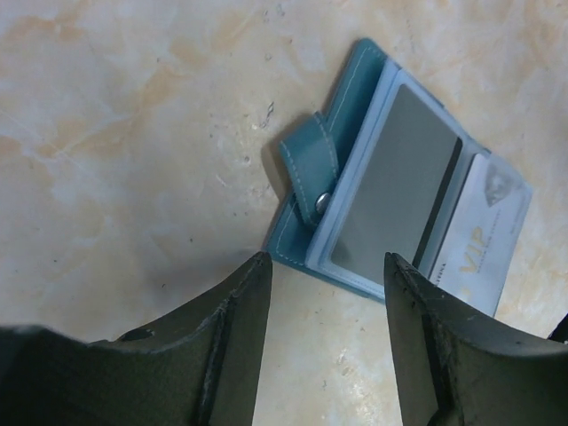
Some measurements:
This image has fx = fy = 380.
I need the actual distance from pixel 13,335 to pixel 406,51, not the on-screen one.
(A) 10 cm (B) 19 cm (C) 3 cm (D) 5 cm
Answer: (B) 19 cm
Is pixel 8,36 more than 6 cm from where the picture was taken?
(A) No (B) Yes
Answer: (B) Yes
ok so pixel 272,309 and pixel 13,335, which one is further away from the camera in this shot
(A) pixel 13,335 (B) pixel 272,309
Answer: (B) pixel 272,309
